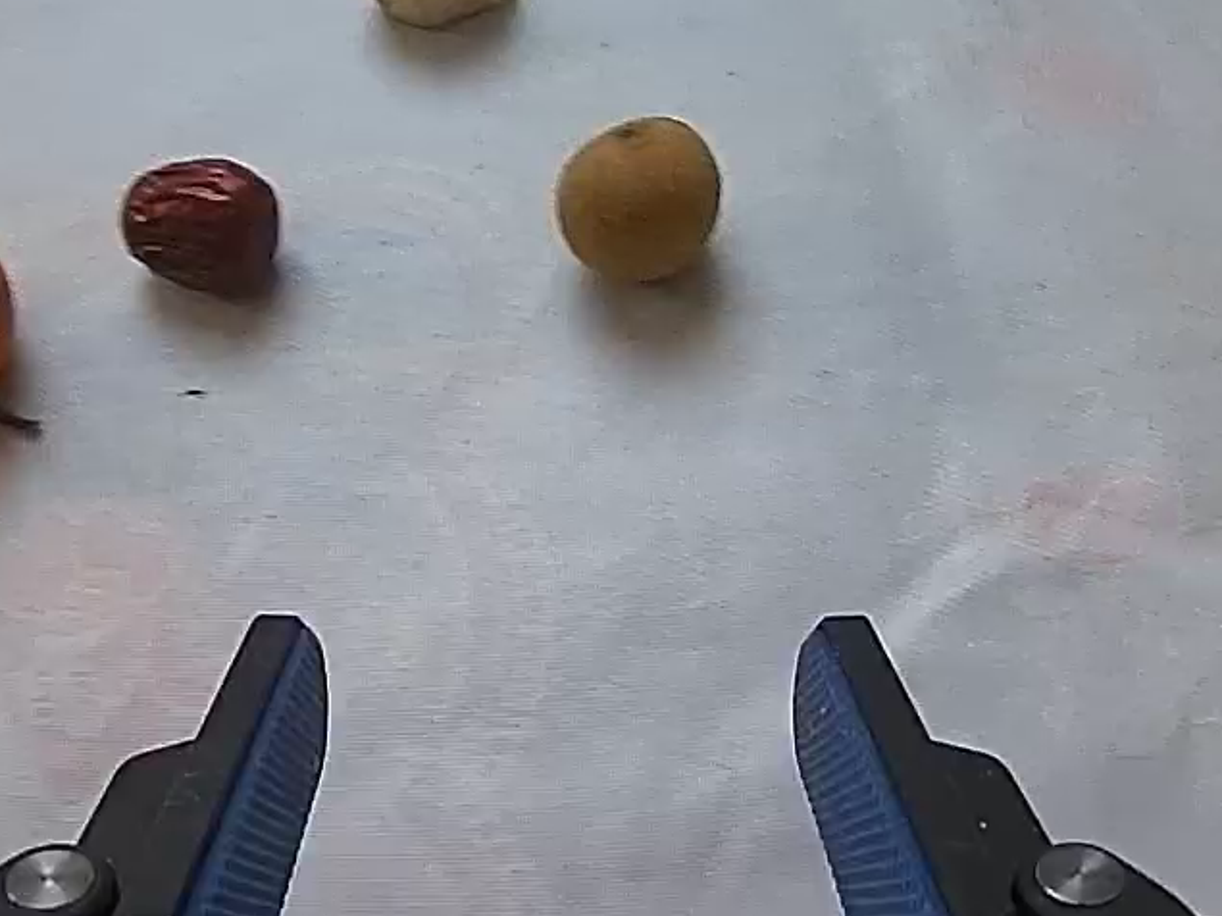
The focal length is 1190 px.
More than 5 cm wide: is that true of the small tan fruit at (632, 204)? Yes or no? no
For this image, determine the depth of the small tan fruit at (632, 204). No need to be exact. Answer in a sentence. I'd say 17 cm.
